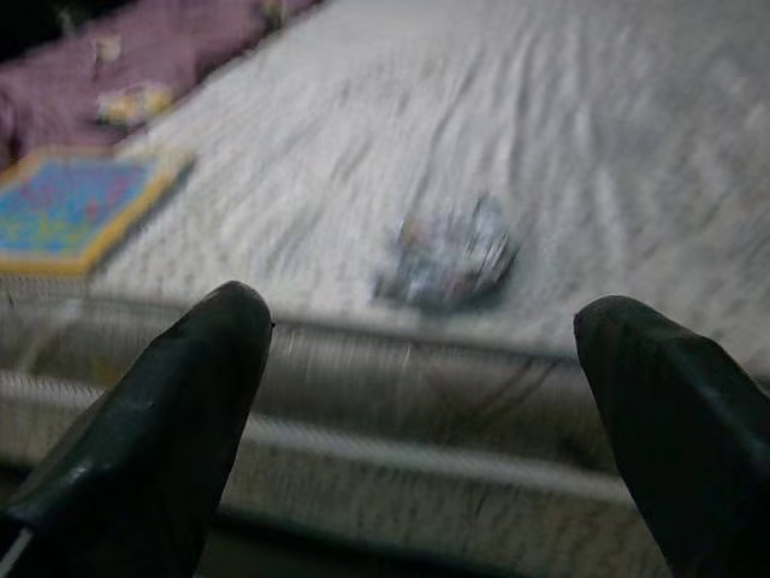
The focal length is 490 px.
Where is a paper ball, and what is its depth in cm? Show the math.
Location: (451, 254)
Edge pixels: (374, 278), (512, 241)
Span in the image = √((512 - 374)² + (278 - 241)²) = 143 px
Real span ≈ 7.6 cm
Distance from the camera = focal length · real span / span in the image = 490 · 7.6 / 143 = 26.0 cm
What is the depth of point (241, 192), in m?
0.344
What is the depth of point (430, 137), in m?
0.362
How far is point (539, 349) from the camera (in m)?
0.210
